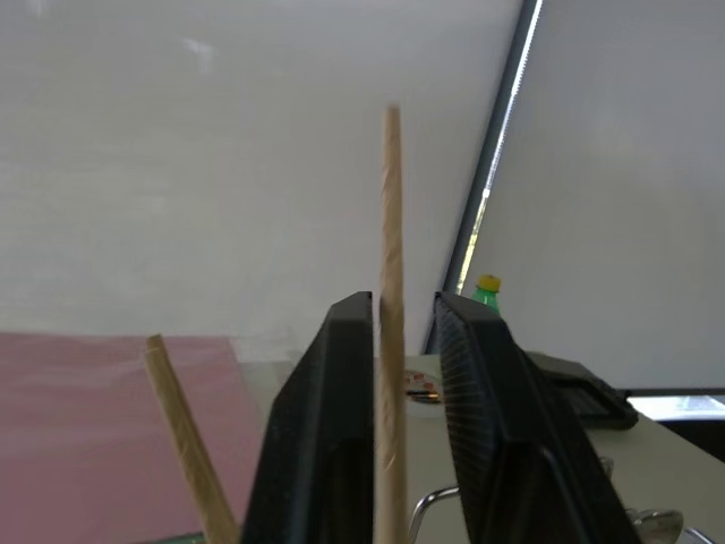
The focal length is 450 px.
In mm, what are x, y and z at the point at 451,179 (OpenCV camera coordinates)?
(174, -182, 865)

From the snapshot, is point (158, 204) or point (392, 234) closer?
point (392, 234)

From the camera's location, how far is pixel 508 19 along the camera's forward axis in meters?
0.818

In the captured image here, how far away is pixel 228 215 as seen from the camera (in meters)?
0.685

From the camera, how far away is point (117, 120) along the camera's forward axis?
59.2 cm

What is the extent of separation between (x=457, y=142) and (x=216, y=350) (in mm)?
583

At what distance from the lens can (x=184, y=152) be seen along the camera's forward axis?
2.093 feet

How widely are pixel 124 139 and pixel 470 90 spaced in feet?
1.938

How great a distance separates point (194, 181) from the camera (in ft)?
2.146

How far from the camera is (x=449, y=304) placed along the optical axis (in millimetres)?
89

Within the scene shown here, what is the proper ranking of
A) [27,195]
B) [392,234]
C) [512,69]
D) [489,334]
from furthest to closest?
[512,69], [27,195], [392,234], [489,334]

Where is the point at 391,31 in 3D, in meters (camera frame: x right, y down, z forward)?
(0.050, -0.397, 0.728)

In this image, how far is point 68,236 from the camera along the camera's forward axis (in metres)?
0.590

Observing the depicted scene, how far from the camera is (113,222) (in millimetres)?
612

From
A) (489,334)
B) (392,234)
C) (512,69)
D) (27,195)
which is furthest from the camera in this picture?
(512,69)

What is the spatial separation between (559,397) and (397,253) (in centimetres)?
5.2

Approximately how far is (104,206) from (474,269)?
696mm

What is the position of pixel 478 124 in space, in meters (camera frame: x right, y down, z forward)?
(0.225, -0.287, 0.854)

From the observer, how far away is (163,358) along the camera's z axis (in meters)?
0.120

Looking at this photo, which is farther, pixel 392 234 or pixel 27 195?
pixel 27 195

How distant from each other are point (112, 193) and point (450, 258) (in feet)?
2.012

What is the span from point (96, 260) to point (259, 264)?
0.755ft

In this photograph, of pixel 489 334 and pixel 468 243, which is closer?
pixel 489 334
